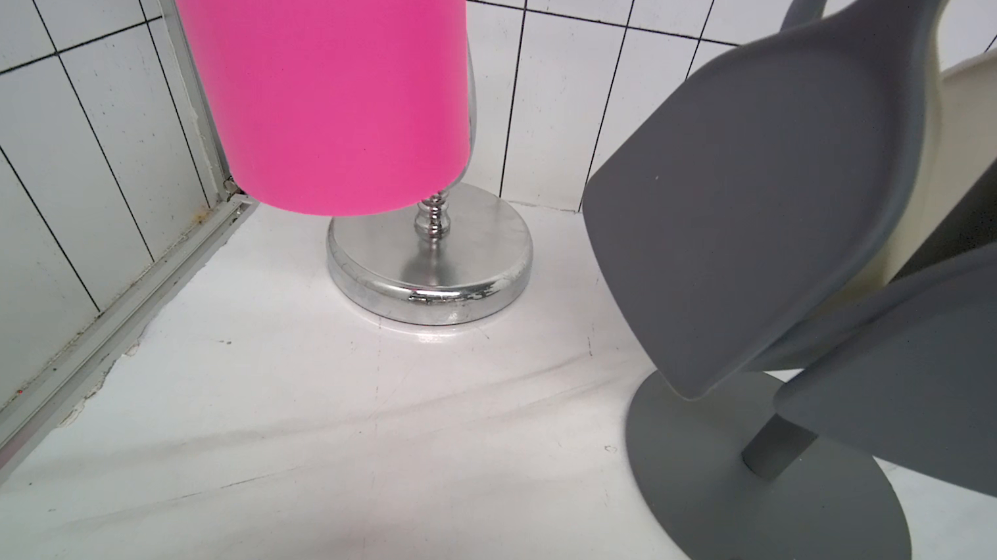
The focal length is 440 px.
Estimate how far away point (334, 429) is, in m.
0.21
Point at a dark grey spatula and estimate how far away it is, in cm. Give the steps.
Location: (748, 198)
Edge pixels: (739, 47), (888, 233)
Span in pixels = sqrt((888 - 739)^2 + (233 - 47)^2) = 238 px
True span ≈ 6.6 cm
Depth = focal length * true span / span in pixels = 440 * 6.6 / 238 = 12.2 cm
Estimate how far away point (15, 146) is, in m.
0.26
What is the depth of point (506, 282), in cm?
29.6
